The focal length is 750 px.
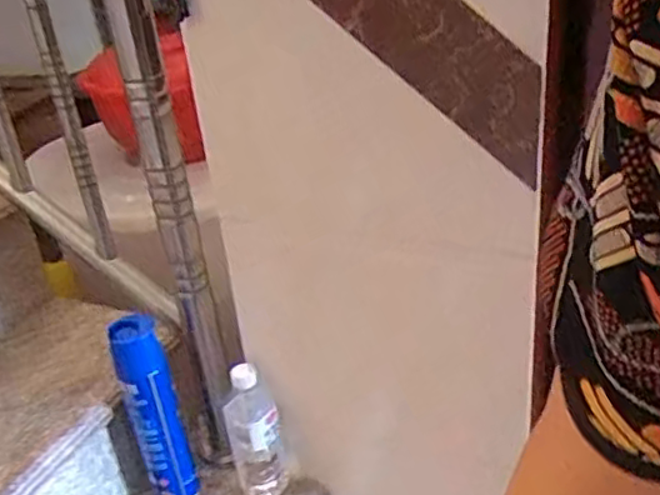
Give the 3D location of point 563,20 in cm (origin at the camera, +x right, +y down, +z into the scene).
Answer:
(19.9, -19.3, 63.7)

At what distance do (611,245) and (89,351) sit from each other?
3.143 feet

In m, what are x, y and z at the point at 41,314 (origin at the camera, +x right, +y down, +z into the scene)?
(-0.449, 0.104, 1.175)

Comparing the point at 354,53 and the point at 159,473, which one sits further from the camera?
the point at 159,473

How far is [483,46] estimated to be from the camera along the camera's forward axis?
2.202ft

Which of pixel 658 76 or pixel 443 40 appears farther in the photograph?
pixel 443 40

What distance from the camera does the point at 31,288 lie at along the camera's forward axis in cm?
116.6

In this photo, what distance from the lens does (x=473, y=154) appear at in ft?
3.297

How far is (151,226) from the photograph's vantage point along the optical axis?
1.302m

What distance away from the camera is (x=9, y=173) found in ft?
3.514

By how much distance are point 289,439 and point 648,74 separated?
2.997ft

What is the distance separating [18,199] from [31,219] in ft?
0.133

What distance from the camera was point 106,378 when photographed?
3.364 feet

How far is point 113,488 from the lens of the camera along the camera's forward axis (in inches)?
40.65

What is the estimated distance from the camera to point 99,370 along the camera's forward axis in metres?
1.041

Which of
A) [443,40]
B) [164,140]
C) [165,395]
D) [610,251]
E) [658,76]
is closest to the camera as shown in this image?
[658,76]

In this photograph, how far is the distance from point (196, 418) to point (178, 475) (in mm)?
110

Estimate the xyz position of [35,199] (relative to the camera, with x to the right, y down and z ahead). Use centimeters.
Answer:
(-42.2, -6.9, 108.4)

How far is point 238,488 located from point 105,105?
73.7 cm

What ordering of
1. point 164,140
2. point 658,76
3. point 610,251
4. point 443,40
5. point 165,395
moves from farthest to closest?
point 165,395 → point 164,140 → point 443,40 → point 610,251 → point 658,76

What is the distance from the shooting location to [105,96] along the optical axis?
4.443 ft

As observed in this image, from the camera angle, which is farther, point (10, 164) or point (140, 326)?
point (10, 164)

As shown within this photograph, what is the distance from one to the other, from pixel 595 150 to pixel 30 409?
0.894 m
